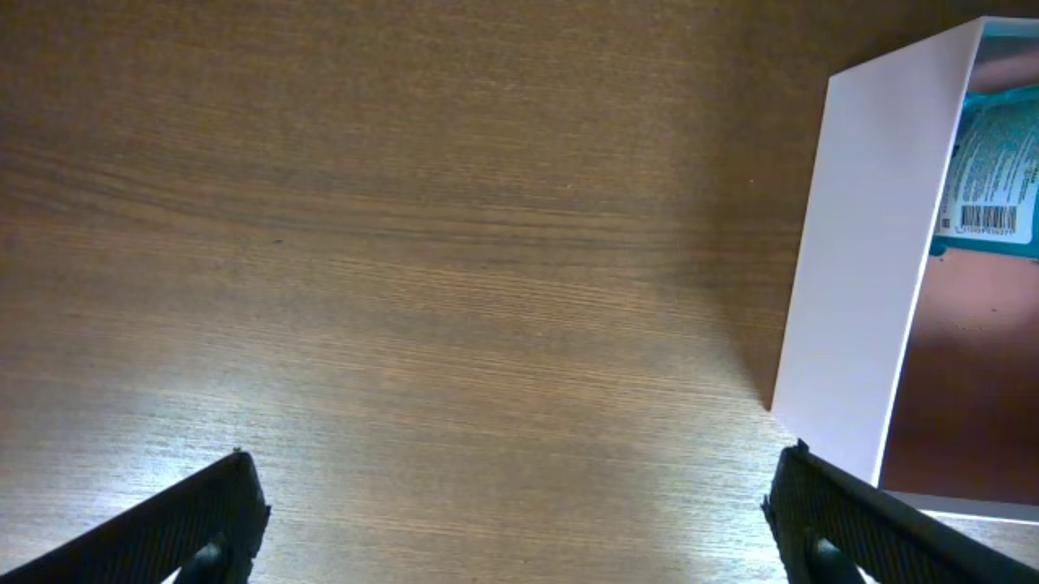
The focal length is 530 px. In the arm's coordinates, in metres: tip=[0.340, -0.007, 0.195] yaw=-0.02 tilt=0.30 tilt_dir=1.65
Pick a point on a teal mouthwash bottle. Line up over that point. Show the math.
Teal mouthwash bottle: pixel (986, 221)
Spot straight below the gripper: (530, 297)
Offset right in the image ≈ 0.181 m
Offset up in the image ≈ 0.048 m
Image right, in the arm's axes = (cos(yaw), sin(yaw)) = (cos(-0.02), sin(-0.02)) = (1.000, -0.020)
Image up, in the arm's axes = (-sin(yaw), cos(yaw)) = (0.020, 1.000)
Move = offset right × image right + offset up × image up = 0.181 × (1.000, -0.020) + 0.048 × (0.020, 1.000) = (0.182, 0.044) m
Goal = tip + move = (0.340, -0.007) + (0.182, 0.044) = (0.522, 0.037) m
Length of the move = √(0.182² + 0.044²) = 0.187 m
Lined up before moving (within 0.02 m)? 0.187 ≥ 0.02, so no
